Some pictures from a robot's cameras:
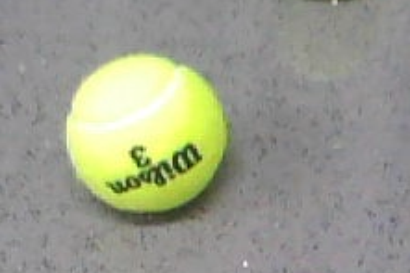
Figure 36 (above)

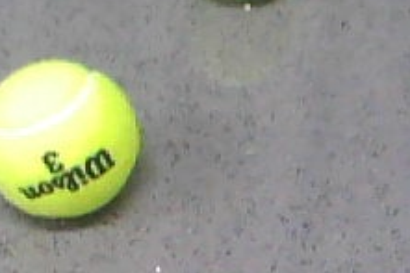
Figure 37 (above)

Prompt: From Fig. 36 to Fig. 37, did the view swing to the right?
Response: yes

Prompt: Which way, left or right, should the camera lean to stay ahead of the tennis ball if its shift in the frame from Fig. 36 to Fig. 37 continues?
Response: left

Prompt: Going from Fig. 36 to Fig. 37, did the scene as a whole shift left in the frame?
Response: yes

